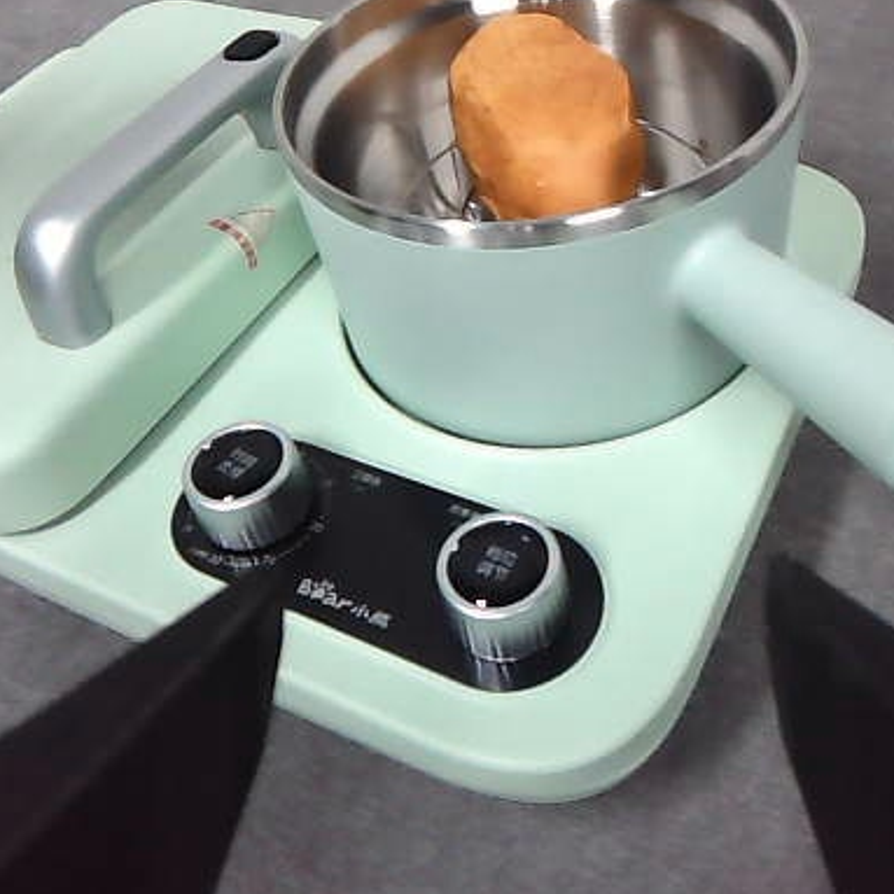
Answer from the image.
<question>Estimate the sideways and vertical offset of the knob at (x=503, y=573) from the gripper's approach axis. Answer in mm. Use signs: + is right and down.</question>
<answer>[-5, 80]</answer>
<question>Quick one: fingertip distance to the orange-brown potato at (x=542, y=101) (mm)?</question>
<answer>209</answer>
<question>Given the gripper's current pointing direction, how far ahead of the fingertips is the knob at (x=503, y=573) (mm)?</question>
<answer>125</answer>
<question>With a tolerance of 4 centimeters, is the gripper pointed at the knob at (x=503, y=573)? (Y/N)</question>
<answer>N</answer>
